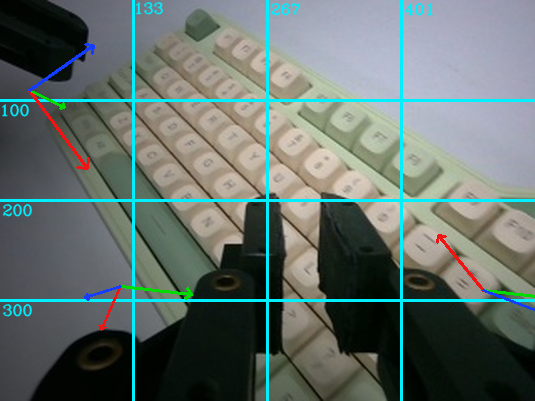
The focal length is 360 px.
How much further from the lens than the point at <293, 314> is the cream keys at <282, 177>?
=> Roughly 34 mm farther from the camera.
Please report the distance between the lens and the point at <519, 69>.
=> It's roughly 229 mm from the lens.
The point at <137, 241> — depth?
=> Somewhere near 172 mm.
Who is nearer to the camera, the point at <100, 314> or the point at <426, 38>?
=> That's the point at <100, 314>.
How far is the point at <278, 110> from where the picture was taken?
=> Around 199 mm.
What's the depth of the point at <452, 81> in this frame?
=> 233 mm or so.
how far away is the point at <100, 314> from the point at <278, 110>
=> Roughly 139 mm in a straight line.
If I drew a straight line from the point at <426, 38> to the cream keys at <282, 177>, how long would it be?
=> About 175 mm.
